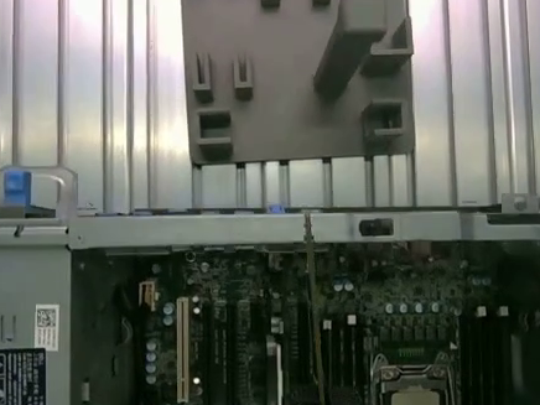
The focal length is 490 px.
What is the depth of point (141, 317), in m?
0.41
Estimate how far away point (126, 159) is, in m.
0.44
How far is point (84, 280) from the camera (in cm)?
29.4
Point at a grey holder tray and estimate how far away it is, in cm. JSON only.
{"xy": [297, 26], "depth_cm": 45.0}
